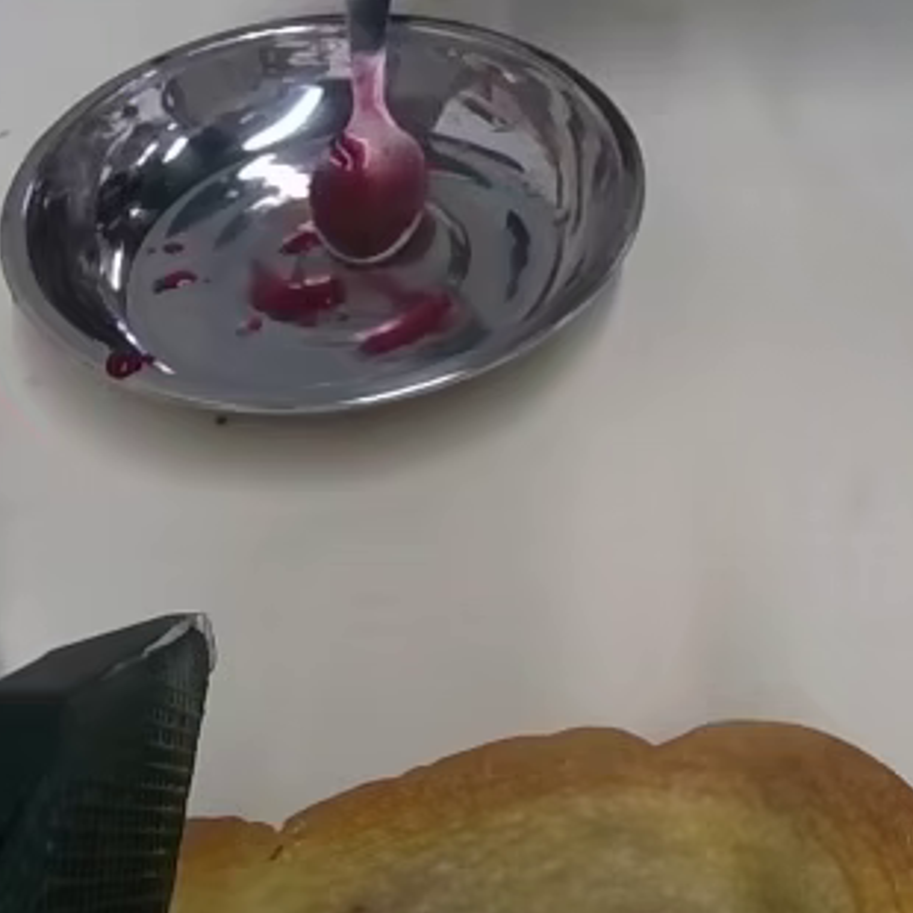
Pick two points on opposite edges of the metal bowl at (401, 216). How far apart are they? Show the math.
Physical size ≈ 13.9 cm
Opposite edges: (4, 216), (637, 216)
Size in the image = 637 − 4 = 633 px
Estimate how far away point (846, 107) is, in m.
0.312
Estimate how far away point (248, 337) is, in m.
0.261
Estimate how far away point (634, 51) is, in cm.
33.1
